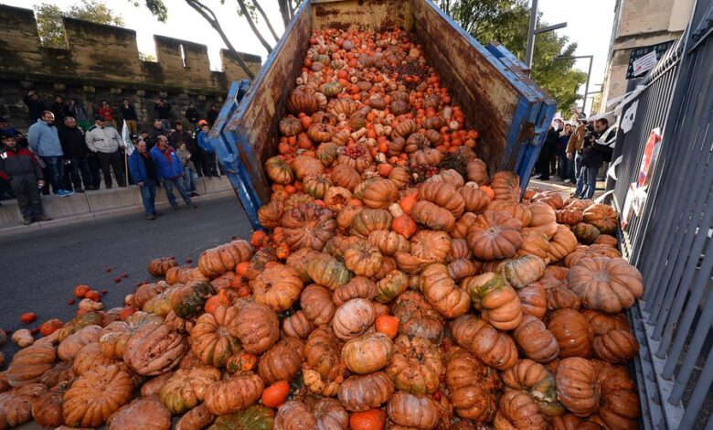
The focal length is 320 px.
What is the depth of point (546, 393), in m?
2.490
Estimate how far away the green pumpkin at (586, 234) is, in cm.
446.9
